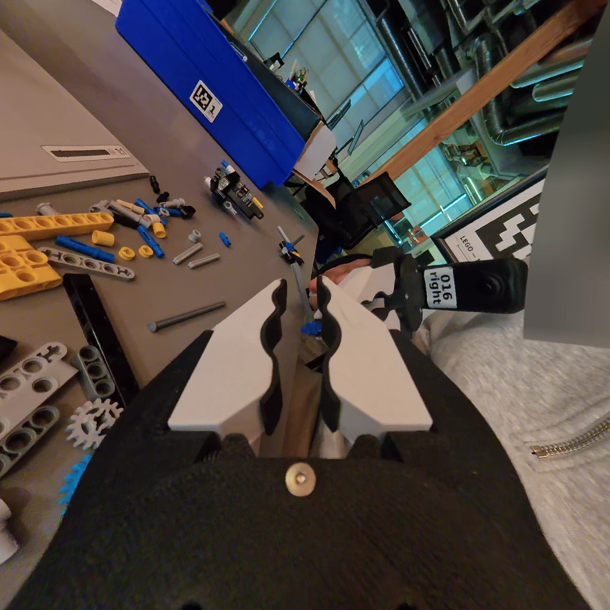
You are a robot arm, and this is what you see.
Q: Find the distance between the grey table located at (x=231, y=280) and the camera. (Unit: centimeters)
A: 22.4 centimeters.
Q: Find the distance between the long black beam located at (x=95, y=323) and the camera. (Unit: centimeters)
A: 11.3 centimeters.
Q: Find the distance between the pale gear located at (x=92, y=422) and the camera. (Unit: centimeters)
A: 9.4 centimeters.
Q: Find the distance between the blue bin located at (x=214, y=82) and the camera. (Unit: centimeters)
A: 35.3 centimeters.
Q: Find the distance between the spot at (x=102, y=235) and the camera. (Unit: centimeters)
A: 14.1 centimeters.
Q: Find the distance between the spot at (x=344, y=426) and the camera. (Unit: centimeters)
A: 7.2 centimeters.
